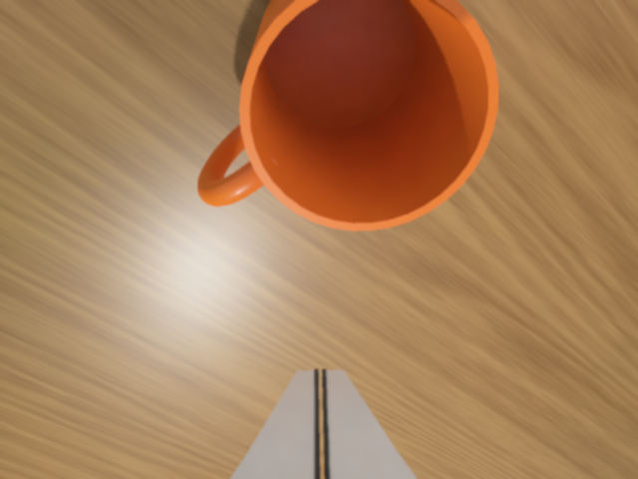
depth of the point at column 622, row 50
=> 245 mm.
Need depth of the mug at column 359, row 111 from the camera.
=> 249 mm.
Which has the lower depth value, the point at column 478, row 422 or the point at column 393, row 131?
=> The point at column 393, row 131.
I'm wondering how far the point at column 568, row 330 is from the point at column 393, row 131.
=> 217 mm.
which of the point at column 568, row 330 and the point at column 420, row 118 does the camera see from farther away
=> The point at column 568, row 330.
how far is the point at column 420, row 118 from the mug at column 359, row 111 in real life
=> 48 mm.
